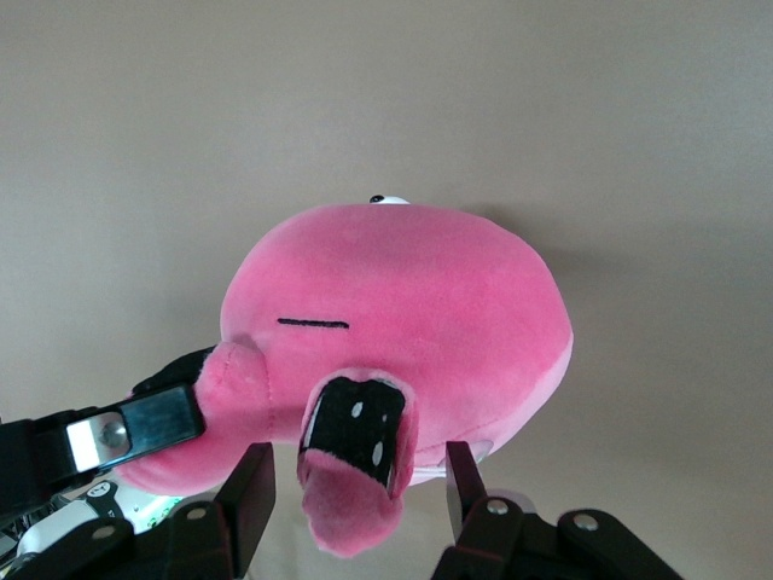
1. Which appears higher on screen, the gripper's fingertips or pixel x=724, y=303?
pixel x=724, y=303
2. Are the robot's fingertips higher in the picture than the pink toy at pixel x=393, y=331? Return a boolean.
false
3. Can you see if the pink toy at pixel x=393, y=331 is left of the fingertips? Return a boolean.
false
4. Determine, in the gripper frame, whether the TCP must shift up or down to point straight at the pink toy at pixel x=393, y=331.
up
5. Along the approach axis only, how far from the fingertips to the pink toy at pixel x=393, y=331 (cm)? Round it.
2 cm
